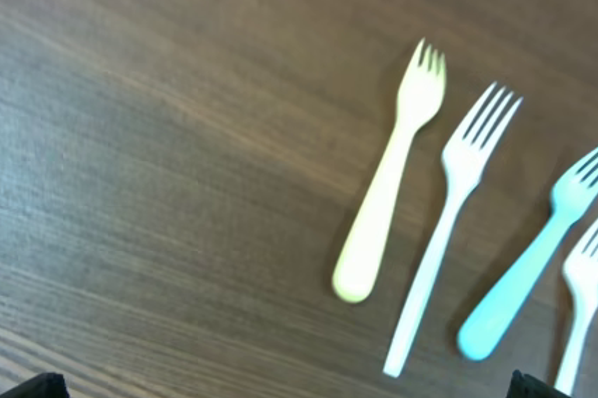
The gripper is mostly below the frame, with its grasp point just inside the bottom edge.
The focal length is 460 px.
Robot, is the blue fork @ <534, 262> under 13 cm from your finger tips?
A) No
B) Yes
A
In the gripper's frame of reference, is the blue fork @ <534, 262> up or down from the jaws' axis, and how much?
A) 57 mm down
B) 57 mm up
A
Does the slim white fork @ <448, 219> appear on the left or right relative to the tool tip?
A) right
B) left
A
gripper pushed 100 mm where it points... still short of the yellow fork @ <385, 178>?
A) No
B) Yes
B
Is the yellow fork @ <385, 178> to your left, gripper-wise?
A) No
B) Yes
A
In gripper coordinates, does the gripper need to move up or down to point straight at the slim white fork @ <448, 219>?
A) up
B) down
B
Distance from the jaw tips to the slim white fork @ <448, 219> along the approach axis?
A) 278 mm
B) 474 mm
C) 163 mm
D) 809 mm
C
